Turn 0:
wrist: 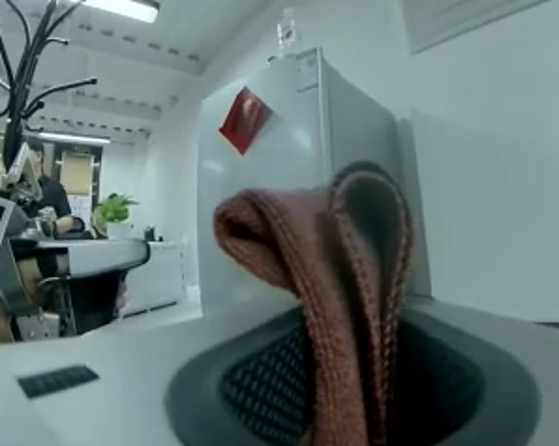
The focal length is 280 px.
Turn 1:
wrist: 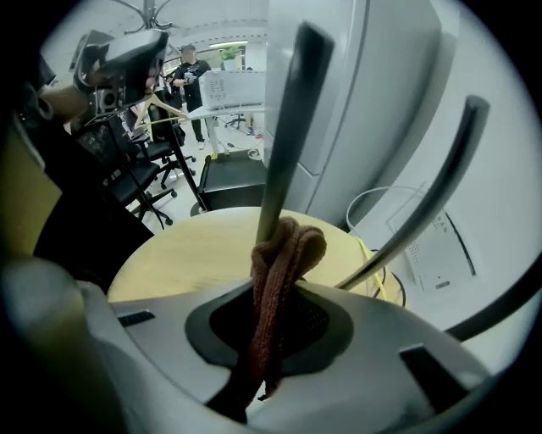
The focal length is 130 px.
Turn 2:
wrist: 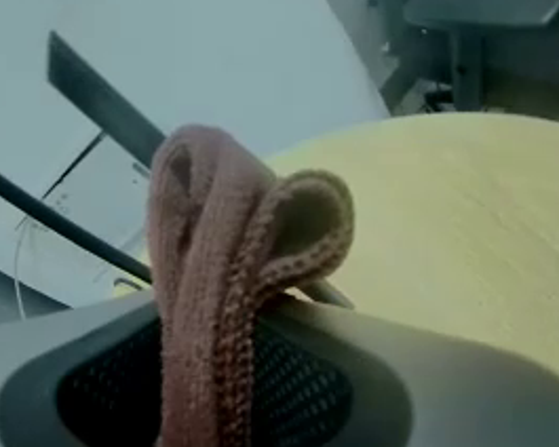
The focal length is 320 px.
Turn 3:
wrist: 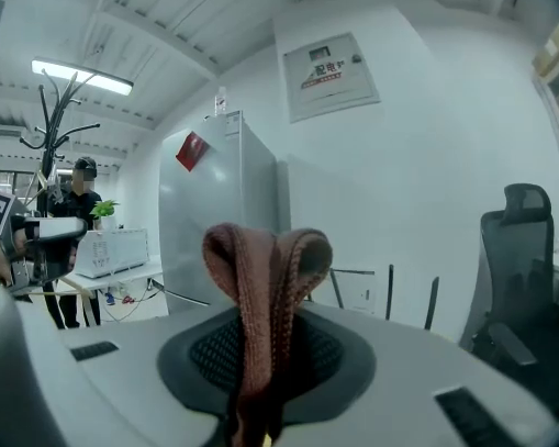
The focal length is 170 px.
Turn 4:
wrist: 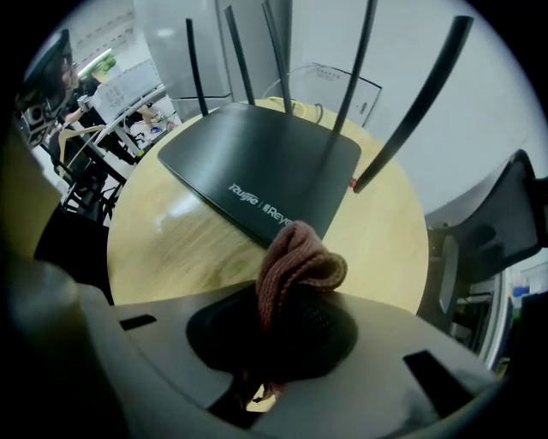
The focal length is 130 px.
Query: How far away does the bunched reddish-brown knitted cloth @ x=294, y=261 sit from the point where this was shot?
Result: Roughly 3.3 inches.
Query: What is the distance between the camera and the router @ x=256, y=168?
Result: Roughly 4.8 inches.
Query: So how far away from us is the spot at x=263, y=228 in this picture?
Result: Roughly 3.9 inches.
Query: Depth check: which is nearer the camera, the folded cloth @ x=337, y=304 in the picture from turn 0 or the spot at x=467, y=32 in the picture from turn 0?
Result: The folded cloth @ x=337, y=304 in the picture from turn 0.
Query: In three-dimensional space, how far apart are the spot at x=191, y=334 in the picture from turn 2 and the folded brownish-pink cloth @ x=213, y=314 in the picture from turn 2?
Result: Roughly 0.3 inches.
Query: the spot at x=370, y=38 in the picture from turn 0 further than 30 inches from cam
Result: Yep.
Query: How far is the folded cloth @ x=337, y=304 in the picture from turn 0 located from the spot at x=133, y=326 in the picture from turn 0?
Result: Roughly 43.0 inches.
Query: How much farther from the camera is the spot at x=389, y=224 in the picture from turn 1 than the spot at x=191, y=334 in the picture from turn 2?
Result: 12.3 inches.
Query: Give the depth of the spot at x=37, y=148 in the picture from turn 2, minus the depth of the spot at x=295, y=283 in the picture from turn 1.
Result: 13.4 inches.
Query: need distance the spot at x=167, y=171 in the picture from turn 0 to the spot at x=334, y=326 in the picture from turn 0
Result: Roughly 163.7 inches.
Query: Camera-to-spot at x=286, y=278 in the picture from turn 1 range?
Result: Roughly 3.4 inches.
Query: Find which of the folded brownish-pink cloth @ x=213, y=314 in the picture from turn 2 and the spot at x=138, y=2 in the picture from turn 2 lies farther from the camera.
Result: The spot at x=138, y=2 in the picture from turn 2.
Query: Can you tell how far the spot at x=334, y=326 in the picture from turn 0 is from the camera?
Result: Roughly 3.5 inches.
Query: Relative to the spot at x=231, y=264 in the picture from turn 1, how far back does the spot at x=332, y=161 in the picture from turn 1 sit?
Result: Roughly 7.0 inches.
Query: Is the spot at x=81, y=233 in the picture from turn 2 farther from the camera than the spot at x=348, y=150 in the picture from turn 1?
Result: Nope.
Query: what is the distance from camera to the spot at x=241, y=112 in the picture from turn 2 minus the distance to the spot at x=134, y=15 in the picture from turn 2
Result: Roughly 8.1 inches.
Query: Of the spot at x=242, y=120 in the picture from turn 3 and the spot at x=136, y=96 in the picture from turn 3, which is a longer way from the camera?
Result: The spot at x=136, y=96 in the picture from turn 3.
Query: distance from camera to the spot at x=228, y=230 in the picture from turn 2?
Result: Roughly 3.2 inches.
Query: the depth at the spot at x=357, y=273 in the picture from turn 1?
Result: Roughly 3.4 inches.
